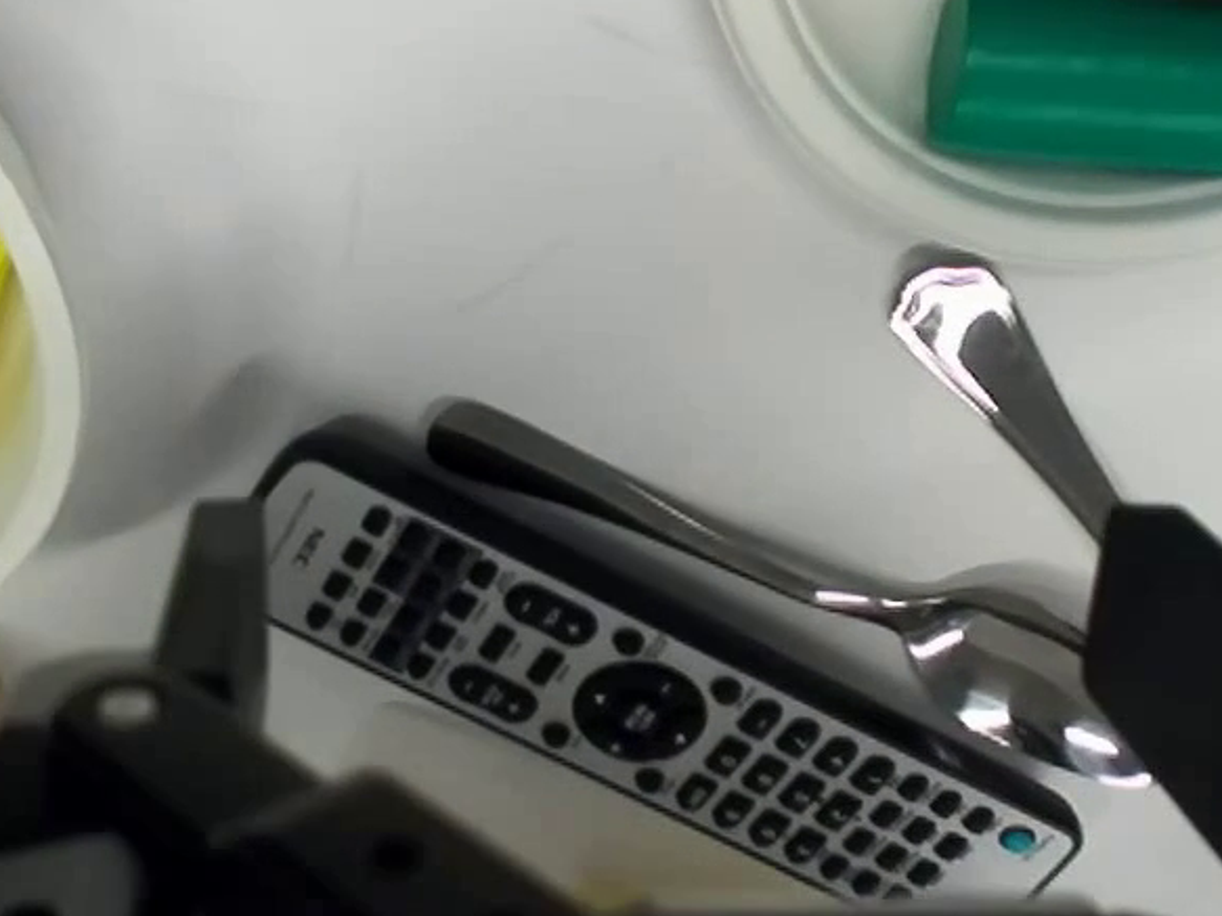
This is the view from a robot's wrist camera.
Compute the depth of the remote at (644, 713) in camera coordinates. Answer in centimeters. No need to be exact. 34 centimeters
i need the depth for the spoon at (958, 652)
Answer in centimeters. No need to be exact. 34 centimeters
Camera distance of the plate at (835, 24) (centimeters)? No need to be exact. 28 centimeters
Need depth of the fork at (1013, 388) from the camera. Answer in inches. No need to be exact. 12 inches
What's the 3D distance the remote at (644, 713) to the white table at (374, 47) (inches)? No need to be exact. 6 inches
